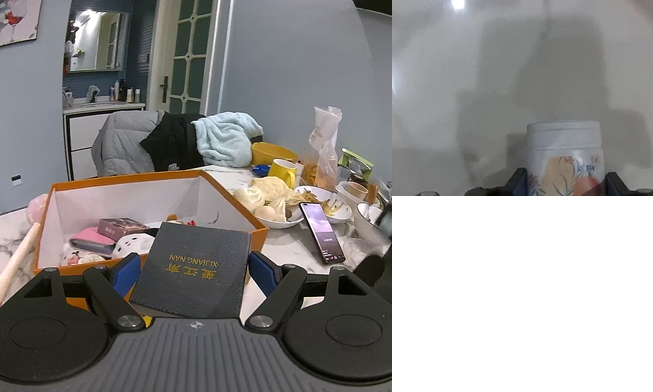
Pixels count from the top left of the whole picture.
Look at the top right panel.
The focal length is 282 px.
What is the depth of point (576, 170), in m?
0.12
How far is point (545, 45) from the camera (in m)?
0.20
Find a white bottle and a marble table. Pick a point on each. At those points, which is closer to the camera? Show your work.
White bottle: at (565, 176), depth ≈ 12.0 cm
Marble table: at (442, 27), depth ≈ 21.0 cm
Comparison: 12.0 < 21.0
Closer: white bottle
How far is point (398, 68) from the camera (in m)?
0.20
